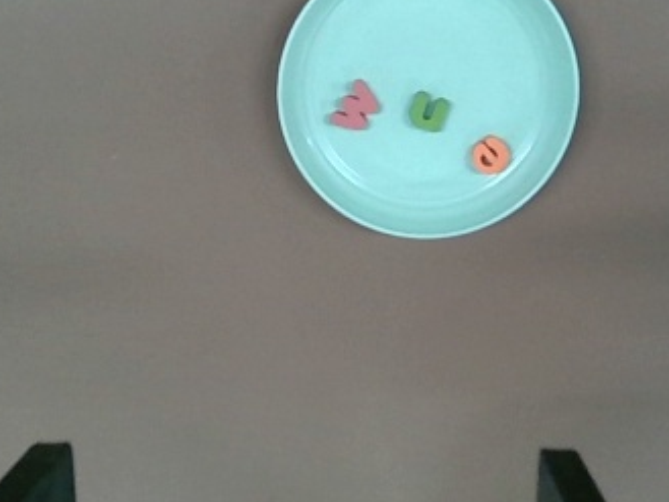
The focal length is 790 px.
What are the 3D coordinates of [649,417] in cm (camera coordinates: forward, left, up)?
(61.5, -24.6, -12.9)

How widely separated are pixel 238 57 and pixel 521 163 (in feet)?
0.681

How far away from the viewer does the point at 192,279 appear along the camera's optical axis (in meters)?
0.602

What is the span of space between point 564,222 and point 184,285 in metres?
0.286

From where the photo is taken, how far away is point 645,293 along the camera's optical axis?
1.890 feet

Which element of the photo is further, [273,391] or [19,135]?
[273,391]

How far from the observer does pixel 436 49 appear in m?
0.518

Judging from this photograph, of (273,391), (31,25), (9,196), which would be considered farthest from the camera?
(273,391)

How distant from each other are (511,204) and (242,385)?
10.07 inches

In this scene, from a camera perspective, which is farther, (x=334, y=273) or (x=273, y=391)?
(x=273, y=391)

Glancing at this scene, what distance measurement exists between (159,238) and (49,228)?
0.273 ft

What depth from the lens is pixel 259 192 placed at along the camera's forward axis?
571 millimetres

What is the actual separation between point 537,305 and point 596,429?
4.68 inches

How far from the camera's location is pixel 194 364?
0.630 m

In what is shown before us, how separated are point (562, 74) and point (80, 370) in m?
0.431

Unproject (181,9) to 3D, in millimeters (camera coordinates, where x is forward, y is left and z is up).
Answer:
(525, 103, 164)

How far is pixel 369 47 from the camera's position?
1.711 feet

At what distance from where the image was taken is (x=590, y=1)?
50.1 cm

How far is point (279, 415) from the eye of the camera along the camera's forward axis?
0.641 metres

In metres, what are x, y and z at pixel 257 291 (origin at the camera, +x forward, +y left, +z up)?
(0.602, 0.058, -0.030)

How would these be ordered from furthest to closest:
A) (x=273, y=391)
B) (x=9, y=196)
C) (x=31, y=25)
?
(x=273, y=391)
(x=9, y=196)
(x=31, y=25)

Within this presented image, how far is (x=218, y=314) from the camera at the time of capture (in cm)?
61.1

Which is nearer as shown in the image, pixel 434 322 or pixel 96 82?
pixel 96 82
